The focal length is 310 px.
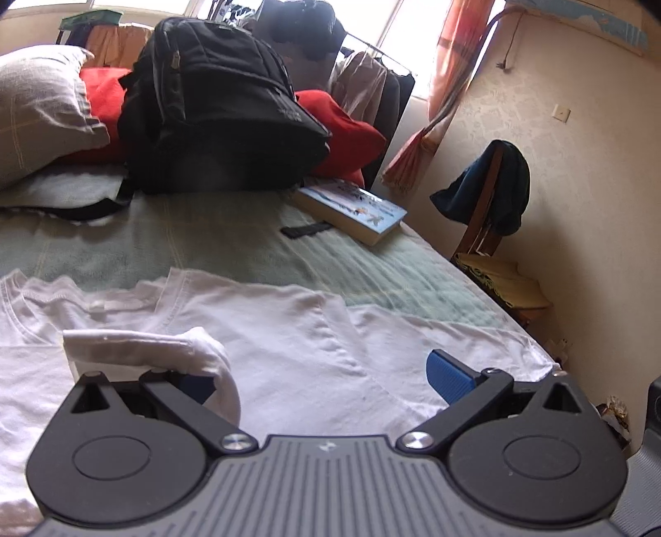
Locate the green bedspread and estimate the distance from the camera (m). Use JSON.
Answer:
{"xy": [247, 247], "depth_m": 0.362}

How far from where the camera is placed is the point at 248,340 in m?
0.239

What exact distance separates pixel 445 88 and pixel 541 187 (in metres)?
0.829

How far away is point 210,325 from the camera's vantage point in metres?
0.235

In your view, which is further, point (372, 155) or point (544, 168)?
point (544, 168)

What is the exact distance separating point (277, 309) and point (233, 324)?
0.050m

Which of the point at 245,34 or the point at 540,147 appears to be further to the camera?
the point at 540,147

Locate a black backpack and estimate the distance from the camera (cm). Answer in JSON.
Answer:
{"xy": [215, 103], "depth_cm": 34.3}

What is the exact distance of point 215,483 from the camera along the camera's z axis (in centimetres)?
4.7

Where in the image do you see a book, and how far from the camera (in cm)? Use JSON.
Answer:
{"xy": [351, 210], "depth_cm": 58.5}

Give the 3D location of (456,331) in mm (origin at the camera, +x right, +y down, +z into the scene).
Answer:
(182, 73, 401)

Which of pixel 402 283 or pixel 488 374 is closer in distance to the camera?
pixel 488 374

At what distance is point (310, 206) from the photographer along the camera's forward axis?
22.24 inches

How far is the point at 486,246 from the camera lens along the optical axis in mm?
1275

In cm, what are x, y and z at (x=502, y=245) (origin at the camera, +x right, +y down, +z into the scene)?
(90.7, -16.9, 139.9)

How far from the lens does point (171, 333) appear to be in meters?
0.213

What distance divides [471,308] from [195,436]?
51.7 centimetres

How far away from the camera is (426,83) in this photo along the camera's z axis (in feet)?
5.747

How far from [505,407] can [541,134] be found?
67.44 inches

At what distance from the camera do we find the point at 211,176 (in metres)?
0.421
